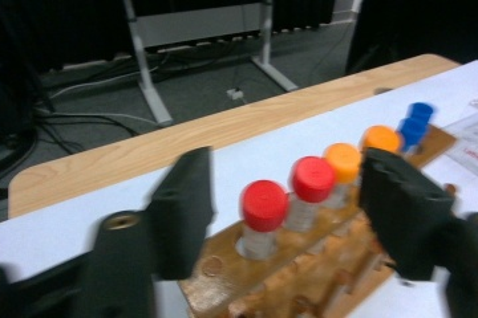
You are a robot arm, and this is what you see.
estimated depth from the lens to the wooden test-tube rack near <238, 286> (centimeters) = 14.1
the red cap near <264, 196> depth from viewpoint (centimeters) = 12.4
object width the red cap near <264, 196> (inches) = 0.8
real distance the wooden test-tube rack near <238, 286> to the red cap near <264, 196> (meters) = 0.051
